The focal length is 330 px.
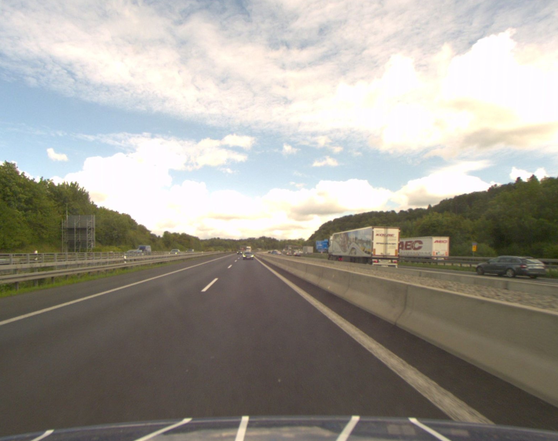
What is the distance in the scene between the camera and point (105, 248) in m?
66.4

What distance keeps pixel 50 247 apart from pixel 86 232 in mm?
6080

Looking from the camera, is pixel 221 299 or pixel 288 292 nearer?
pixel 221 299

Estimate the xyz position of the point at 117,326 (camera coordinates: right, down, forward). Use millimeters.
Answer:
(-3735, 2431, 6935)

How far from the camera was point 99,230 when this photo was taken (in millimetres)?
65381

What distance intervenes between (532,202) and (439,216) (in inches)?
778

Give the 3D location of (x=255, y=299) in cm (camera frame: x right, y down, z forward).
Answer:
(-84, 267, 1069)

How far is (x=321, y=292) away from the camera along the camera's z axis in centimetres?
1203

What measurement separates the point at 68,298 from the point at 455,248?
163 ft

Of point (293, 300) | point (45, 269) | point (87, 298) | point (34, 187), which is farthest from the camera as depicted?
point (34, 187)

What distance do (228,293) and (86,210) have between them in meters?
60.2

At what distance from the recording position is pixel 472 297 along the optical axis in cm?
714

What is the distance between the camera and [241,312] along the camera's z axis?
8.60m

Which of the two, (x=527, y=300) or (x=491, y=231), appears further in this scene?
(x=491, y=231)

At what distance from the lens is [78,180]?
6171 centimetres

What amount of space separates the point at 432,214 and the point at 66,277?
70055mm

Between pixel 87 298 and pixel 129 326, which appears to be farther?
pixel 87 298

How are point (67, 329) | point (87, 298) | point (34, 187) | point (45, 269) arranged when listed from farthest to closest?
point (34, 187) > point (45, 269) > point (87, 298) > point (67, 329)

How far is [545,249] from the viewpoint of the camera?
58.3m

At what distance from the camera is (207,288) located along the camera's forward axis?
14.1 m

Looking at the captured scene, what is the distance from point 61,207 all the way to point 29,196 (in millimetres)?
11196

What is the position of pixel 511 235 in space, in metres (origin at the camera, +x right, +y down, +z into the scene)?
(49.51, 3.81, 76.27)

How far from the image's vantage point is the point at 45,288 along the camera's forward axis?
540 inches
